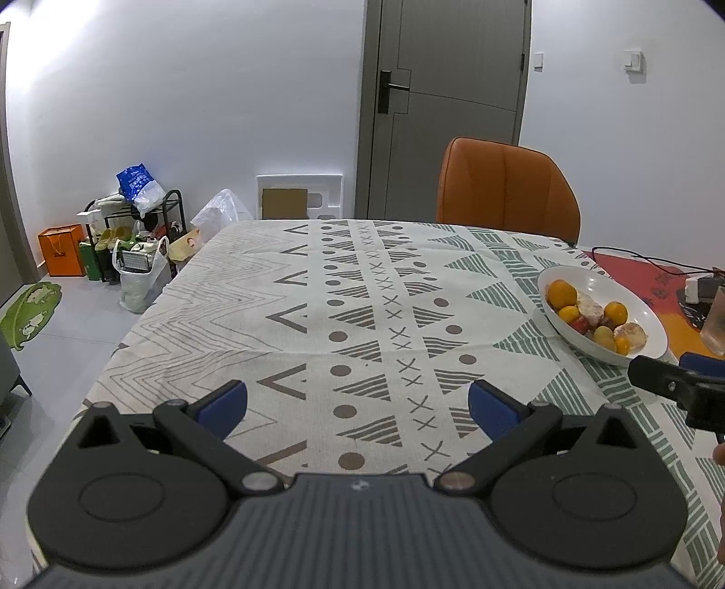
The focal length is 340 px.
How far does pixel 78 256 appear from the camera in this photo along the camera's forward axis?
5.384 ft

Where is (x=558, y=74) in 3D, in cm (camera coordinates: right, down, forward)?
(93.6, -107.3, 109.8)

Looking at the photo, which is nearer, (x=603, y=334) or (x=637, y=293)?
(x=603, y=334)

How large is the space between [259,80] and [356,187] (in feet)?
2.571

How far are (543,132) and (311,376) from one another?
5.520 feet

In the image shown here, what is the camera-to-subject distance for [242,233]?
1.768 ft

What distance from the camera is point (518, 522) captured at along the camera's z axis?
0.045 m

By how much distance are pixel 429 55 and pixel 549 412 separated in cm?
181.1

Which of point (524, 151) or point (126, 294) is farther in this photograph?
point (126, 294)

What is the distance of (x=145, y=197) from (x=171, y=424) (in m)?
1.856

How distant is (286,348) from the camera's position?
0.316 meters

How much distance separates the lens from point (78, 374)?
44.08 inches

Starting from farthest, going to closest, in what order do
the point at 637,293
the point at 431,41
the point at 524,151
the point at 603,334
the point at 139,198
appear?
1. the point at 139,198
2. the point at 431,41
3. the point at 524,151
4. the point at 637,293
5. the point at 603,334

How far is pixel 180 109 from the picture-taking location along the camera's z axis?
1.396m

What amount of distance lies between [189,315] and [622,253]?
907 mm

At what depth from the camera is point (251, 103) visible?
143.7cm

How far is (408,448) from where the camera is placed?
233 mm

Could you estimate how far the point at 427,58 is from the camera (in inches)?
52.99

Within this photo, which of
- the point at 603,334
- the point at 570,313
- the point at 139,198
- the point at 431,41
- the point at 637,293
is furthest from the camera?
the point at 139,198

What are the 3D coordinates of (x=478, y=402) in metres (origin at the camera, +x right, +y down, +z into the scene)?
(0.048, 0.040, 0.125)

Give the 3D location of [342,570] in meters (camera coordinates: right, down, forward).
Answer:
(-0.002, 0.040, 0.038)

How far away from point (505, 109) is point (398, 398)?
182.3 cm

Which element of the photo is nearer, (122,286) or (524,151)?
(524,151)
